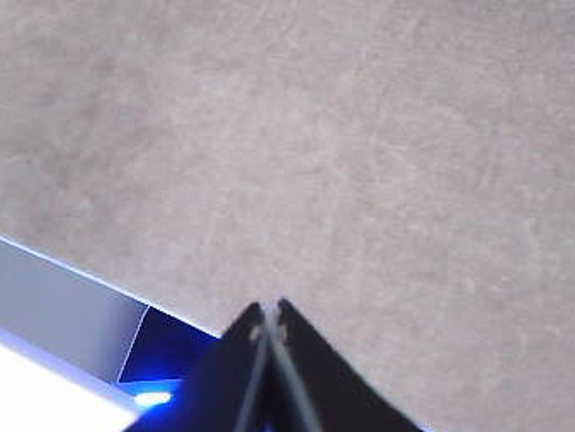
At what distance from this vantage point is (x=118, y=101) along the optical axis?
39.7cm

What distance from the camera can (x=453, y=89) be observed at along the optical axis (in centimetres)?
34.4

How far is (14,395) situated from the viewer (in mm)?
405

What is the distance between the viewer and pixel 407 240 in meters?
0.35

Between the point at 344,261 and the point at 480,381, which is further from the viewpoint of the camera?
the point at 344,261

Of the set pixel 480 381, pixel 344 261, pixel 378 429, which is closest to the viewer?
pixel 378 429

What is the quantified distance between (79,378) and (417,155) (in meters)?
0.21

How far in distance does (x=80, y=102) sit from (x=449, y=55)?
0.19 meters

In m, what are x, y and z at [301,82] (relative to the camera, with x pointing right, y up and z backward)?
(0.007, 0.065, -0.367)

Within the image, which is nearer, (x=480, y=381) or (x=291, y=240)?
(x=480, y=381)

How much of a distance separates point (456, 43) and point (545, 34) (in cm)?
3.7

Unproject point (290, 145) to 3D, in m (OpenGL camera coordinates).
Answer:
(0.001, 0.034, -0.367)

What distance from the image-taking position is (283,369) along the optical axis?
0.357 feet

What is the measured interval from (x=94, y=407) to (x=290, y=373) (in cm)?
31.1

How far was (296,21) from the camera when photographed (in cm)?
37.0

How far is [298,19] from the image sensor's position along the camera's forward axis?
1.212 ft

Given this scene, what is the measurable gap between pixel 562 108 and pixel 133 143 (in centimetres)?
20.7

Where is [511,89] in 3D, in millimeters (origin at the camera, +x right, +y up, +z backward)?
(98, 56, -336)

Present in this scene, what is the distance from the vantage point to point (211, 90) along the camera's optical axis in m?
0.38

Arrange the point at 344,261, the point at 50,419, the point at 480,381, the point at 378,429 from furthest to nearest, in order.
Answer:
the point at 50,419 > the point at 344,261 > the point at 480,381 > the point at 378,429

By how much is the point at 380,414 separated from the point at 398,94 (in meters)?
0.27

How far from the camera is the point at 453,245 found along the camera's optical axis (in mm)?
340
